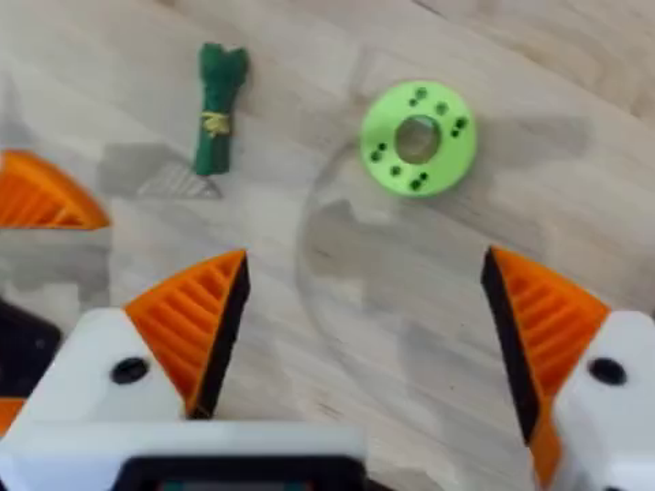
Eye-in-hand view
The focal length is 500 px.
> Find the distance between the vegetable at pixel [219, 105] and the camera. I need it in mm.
The depth is 391 mm.
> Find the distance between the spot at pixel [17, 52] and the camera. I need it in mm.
The depth is 415 mm.
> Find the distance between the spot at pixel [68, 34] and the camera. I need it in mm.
The depth is 408 mm.
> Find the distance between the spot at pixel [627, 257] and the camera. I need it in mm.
The depth is 397 mm.
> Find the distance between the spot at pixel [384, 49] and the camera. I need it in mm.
The depth is 387 mm.
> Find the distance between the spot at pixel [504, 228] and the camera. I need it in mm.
The depth is 403 mm.
